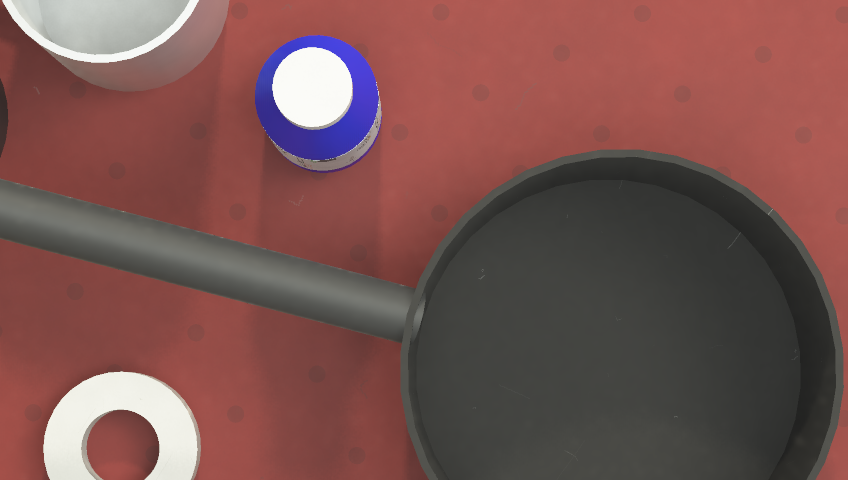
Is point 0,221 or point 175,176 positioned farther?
point 175,176

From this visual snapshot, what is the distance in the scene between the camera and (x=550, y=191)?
1.246 meters

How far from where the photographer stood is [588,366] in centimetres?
124.3

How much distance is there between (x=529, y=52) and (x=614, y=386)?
14.3 cm

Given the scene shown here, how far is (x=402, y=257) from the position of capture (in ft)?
4.098

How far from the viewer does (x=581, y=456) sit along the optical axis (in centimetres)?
124.1

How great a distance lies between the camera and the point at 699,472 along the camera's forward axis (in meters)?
1.240

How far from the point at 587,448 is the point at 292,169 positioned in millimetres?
168

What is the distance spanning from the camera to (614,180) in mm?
1246

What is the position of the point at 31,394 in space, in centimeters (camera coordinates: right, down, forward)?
(-16.3, 6.4, 124.7)

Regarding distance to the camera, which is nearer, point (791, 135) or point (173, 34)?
point (173, 34)

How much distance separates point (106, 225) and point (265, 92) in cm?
8.2

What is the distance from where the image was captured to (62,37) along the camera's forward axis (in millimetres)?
1250

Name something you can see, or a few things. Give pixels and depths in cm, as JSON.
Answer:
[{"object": "bottle", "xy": [319, 103], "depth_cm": 113.2}]

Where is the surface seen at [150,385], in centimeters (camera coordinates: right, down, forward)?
(-11.2, 5.9, 122.8)

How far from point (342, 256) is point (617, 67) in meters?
0.139

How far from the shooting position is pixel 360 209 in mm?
1250
